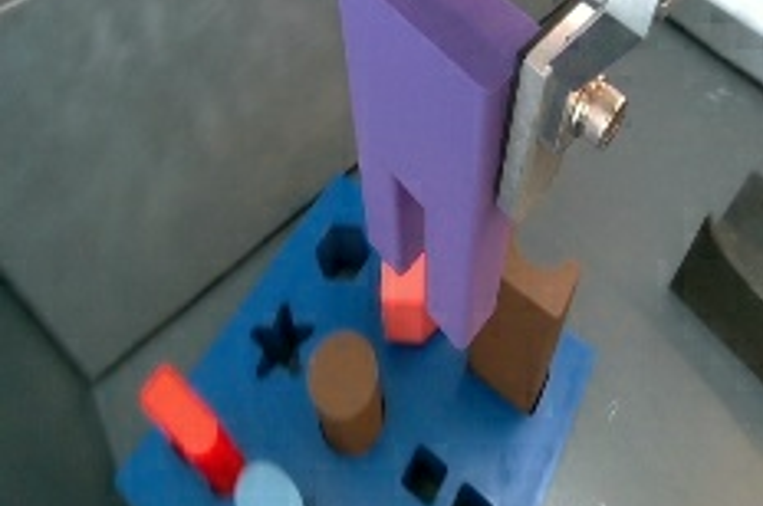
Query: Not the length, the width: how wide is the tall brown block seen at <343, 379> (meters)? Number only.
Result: 0.037
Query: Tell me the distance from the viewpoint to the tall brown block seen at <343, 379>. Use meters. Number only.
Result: 0.297
